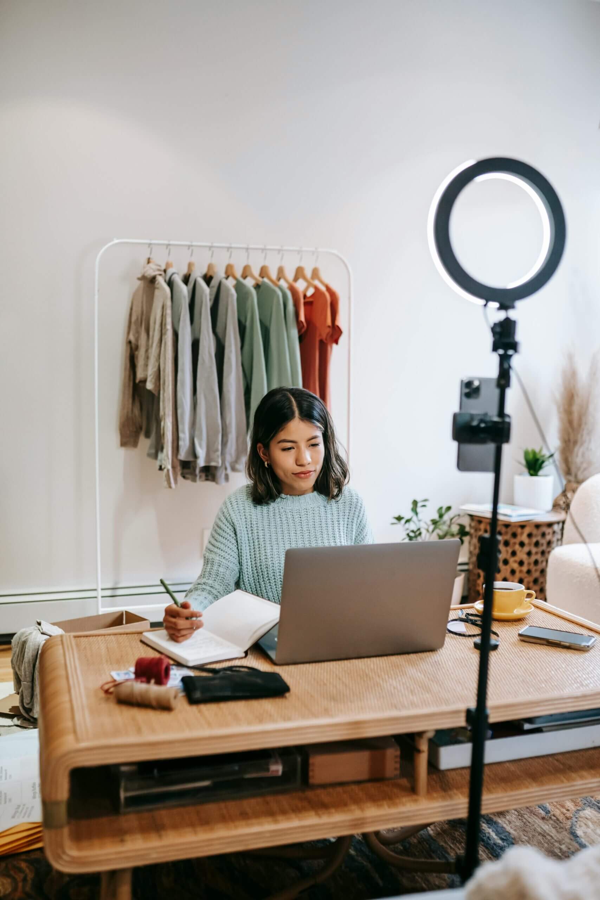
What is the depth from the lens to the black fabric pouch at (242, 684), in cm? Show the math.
Edges: (182, 689), (284, 680)
Physical span across the line of sight ≈ 16.0 cm
Apparent span = √((284 - 182)² + (689 - 680)²) = 102 px
Focal length ≈ 730 px
Depth = focal length · physical span / apparent span = 730 · 16.0 / 102 = 114.5 cm
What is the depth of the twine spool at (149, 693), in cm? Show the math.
Edges: (112, 690), (177, 699)
Physical span across the line of sight ≈ 10.0 cm
Apparent span = √((177 - 112)² + (699 - 690)²) = 66 px
Depth = focal length · physical span / apparent span = 730 · 10.0 / 66 = 110.6 cm
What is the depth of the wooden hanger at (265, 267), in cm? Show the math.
Edges: (265, 246), (275, 286)
Physical span across the line of sight ≈ 16.8 cm
Apparent span = √((275 - 265)² + (286 - 246)²) = 41 px
Depth = focal length · physical span / apparent span = 730 · 16.8 / 41 = 299.1 cm
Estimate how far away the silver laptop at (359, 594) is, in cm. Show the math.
Edges: (259, 641), (446, 631)
Physical span across the line of sight ≈ 32.2 cm
Apparent span = √((446 - 259)² + (641 - 631)²) = 187 px
Depth = focal length · physical span / apparent span = 730 · 32.2 / 187 = 125.7 cm
